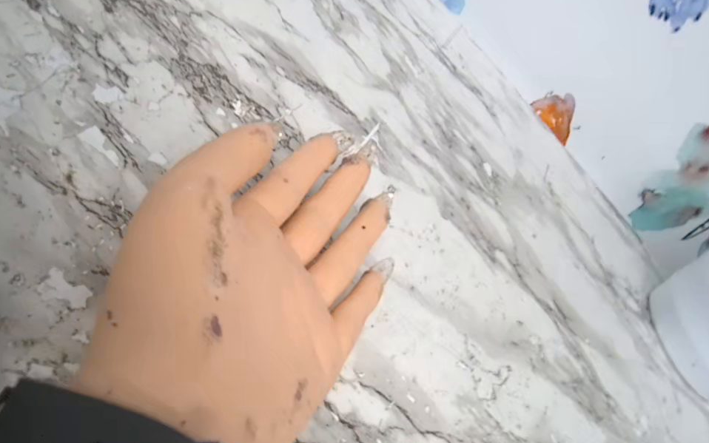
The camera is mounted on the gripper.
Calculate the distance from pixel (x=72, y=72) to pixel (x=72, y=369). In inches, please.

The distance is about 4.5 in.

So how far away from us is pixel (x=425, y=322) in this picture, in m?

Estimated at 0.257 m.

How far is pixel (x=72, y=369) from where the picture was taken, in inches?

Estimated at 5.1 in.

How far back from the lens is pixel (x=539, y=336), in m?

Maybe 0.323 m.

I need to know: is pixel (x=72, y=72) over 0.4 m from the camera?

no

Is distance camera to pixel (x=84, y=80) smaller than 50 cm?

yes

